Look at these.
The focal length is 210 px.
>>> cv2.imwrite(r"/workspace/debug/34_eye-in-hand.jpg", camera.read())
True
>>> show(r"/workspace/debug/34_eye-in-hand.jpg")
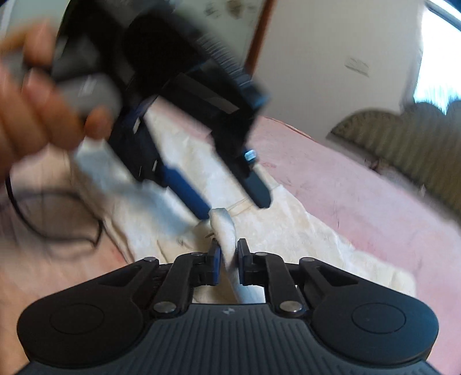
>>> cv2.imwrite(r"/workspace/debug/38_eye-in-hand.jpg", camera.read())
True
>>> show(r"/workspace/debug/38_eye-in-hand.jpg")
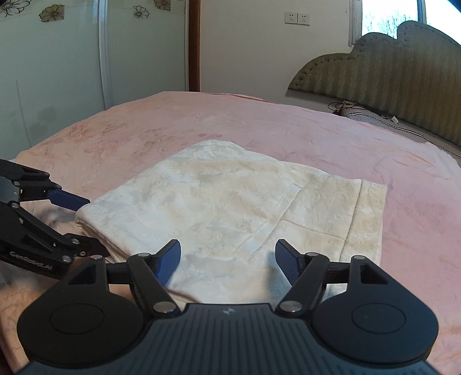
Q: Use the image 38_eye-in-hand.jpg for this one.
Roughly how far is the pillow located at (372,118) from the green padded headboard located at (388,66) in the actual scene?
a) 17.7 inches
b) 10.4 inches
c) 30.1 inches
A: a)
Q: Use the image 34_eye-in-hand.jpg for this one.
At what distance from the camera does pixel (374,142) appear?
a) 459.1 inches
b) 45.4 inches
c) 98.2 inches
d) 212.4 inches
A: b)
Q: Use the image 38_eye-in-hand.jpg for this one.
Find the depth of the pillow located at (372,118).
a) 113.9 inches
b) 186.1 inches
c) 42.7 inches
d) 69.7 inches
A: c)
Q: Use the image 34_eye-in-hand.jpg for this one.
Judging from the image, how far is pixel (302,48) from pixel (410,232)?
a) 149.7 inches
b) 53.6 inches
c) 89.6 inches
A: b)
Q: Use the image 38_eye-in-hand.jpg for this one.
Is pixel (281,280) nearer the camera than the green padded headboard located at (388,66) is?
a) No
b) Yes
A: b)
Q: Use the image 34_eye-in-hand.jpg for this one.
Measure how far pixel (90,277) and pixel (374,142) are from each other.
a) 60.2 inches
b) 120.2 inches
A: a)
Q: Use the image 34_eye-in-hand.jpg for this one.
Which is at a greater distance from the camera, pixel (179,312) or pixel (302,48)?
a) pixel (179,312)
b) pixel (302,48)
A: b)
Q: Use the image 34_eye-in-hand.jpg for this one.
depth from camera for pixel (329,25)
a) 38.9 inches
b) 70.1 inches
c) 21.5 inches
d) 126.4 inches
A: a)
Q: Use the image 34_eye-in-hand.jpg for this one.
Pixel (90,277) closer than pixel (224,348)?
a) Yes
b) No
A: b)
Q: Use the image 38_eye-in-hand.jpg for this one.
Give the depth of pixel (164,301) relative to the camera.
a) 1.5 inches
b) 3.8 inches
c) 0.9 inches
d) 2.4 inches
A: d)
